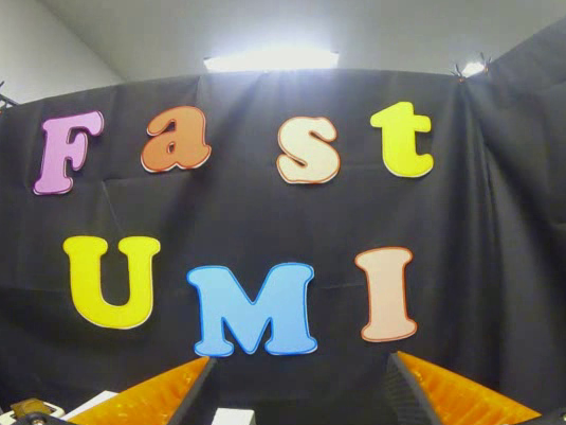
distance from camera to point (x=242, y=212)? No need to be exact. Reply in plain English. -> Looks like 0.91 m.
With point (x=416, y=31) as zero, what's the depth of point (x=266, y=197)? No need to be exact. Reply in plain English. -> About -1.21 m.
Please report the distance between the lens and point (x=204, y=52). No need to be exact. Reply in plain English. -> Approximately 2.58 m.
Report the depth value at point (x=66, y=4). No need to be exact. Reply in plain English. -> Estimated at 1.59 m.
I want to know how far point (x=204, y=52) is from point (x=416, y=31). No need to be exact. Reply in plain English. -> 1.76 m or so.
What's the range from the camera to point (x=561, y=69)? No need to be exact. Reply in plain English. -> It's about 0.58 m away.
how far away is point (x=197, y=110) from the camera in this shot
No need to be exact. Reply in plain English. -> I'd say 1.00 m.
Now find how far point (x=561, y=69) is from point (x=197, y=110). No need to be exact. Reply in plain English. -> 1.08 m or so.
